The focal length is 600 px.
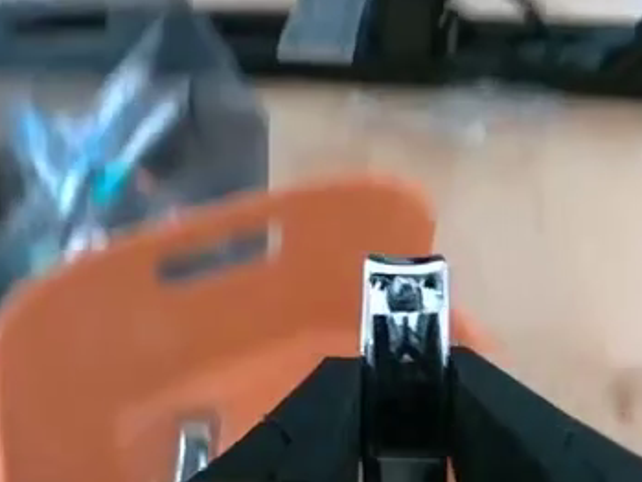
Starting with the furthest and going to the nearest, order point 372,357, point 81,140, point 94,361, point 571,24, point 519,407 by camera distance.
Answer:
point 571,24, point 81,140, point 94,361, point 372,357, point 519,407

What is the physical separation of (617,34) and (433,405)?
356 mm

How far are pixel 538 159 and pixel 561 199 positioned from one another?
35 mm

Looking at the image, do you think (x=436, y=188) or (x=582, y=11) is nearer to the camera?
(x=436, y=188)

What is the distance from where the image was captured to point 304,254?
0.223 m

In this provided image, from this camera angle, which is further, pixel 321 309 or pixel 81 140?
pixel 81 140

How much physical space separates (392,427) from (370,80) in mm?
328

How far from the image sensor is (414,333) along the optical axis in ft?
0.324

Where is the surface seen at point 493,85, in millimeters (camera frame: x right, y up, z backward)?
(111, 100, -382)

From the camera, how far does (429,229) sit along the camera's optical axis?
0.204 meters

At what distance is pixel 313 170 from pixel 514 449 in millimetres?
279

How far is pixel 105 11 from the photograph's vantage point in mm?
349

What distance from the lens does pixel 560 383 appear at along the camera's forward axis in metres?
0.236

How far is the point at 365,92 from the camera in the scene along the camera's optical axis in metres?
0.389

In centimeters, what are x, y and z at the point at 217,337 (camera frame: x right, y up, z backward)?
(-4.0, -3.8, -23.3)

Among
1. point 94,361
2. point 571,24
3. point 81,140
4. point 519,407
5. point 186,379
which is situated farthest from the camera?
point 571,24

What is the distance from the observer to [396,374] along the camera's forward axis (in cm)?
9.8

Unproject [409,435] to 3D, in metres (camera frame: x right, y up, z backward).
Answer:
(0.015, -0.032, -0.097)

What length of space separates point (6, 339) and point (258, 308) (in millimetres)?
88

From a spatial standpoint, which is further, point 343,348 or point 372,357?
point 343,348

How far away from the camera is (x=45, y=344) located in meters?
0.187

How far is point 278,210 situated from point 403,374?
0.121 metres

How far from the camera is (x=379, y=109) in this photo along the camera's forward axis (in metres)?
0.376
